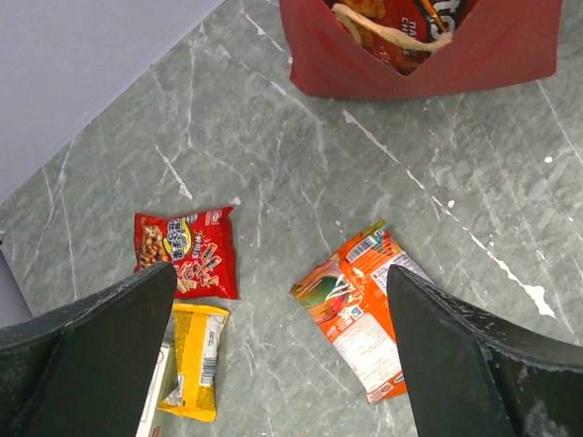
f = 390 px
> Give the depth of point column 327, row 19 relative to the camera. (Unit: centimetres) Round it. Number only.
27
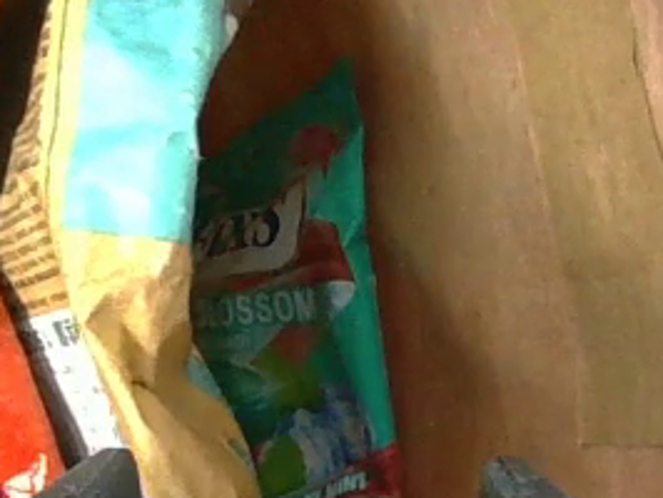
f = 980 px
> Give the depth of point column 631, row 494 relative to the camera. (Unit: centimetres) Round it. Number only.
18
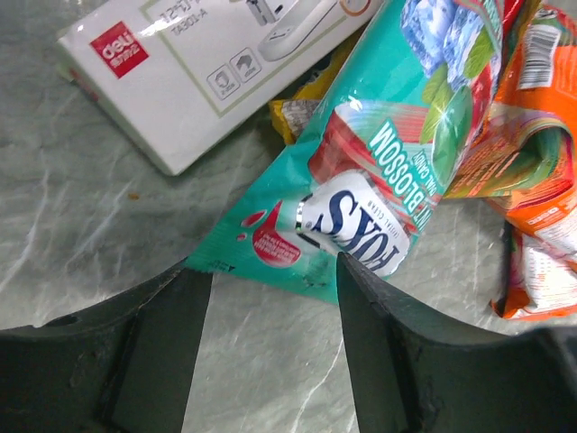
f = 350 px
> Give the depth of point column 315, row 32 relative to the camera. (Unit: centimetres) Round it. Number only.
13
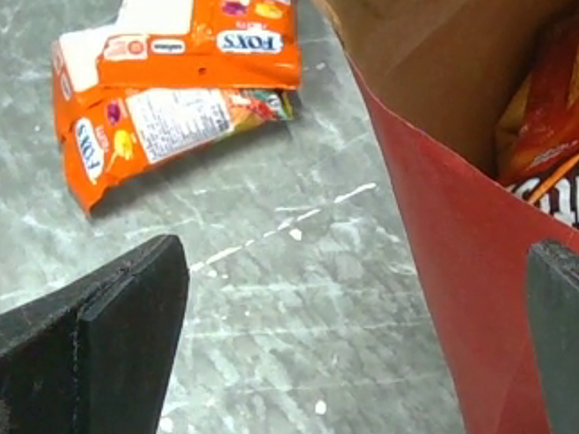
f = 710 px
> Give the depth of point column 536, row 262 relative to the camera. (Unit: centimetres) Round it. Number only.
13
